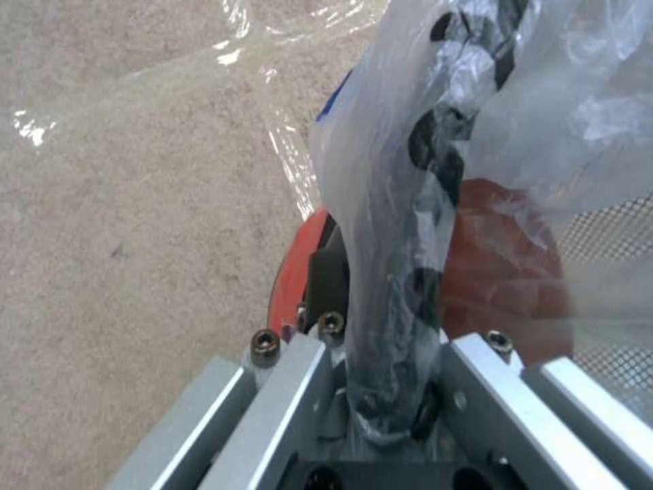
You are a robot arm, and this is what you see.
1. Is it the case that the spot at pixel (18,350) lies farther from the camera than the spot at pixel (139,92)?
No.
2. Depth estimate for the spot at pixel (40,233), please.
Depth: 344 millimeters.
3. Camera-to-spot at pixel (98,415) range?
The spot at pixel (98,415) sits about 334 millimeters away.
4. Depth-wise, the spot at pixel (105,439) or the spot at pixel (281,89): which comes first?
The spot at pixel (105,439) is the nearer one.
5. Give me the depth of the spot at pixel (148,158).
It's roughly 392 millimeters from the lens.
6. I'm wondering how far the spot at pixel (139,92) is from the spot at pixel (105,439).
It's about 297 millimeters.
